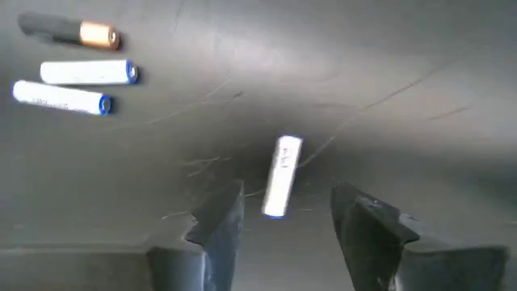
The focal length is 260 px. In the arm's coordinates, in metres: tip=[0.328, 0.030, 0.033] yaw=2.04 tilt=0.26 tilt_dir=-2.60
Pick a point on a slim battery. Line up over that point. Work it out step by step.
Slim battery: at (286, 156)
Spot straight below the gripper: (282, 179)
Offset right in the picture ≈ 0.002 m
Offset up in the picture ≈ 0.013 m
Picture right, in the arm's axes = (cos(yaw), sin(yaw)) = (cos(2.04), sin(2.04)) = (-0.452, 0.892)
Picture up, in the arm's axes = (-sin(yaw), cos(yaw)) = (-0.892, -0.452)
Move = offset right × picture right + offset up × picture up = 0.002 × (-0.452, 0.892) + 0.013 × (-0.892, -0.452) = (-0.013, -0.004) m
Target = tip + move = (0.328, 0.030) + (-0.013, -0.004) = (0.315, 0.026) m
Distance to move = √((-0.013)² + (-0.004)²) = 0.014 m
Lined up to begin with (within 0.02 m)? 0.014 < 0.02, so yes
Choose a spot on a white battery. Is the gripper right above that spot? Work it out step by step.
White battery: at (33, 93)
Spot straight below the gripper: (282, 179)
Offset right in the picture ≈ -0.121 m
Offset up in the picture ≈ 0.043 m
Picture right, in the arm's axes = (cos(yaw), sin(yaw)) = (cos(2.04), sin(2.04)) = (-0.452, 0.892)
Picture up, in the arm's axes = (-sin(yaw), cos(yaw)) = (-0.892, -0.452)
Move = offset right × picture right + offset up × picture up = -0.121 × (-0.452, 0.892) + 0.043 × (-0.892, -0.452) = (0.016, -0.127) m
Target = tip + move = (0.328, 0.030) + (0.016, -0.127) = (0.344, -0.097) m
Distance to move = √(0.016² + (-0.127)²) = 0.128 m
Lined up (within 0.02 m)? 0.128 ≥ 0.02, so no
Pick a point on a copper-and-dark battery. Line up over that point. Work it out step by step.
Copper-and-dark battery: at (83, 32)
Spot straight below the gripper: (282, 179)
Offset right in the picture ≈ -0.095 m
Offset up in the picture ≈ 0.072 m
Picture right, in the arm's axes = (cos(yaw), sin(yaw)) = (cos(2.04), sin(2.04)) = (-0.452, 0.892)
Picture up, in the arm's axes = (-sin(yaw), cos(yaw)) = (-0.892, -0.452)
Move = offset right × picture right + offset up × picture up = -0.095 × (-0.452, 0.892) + 0.072 × (-0.892, -0.452) = (-0.021, -0.117) m
Target = tip + move = (0.328, 0.030) + (-0.021, -0.117) = (0.307, -0.087) m
Distance to move = √((-0.021)² + (-0.117)²) = 0.119 m
Lined up to begin with (within 0.02 m)? 0.119 ≥ 0.02, so no
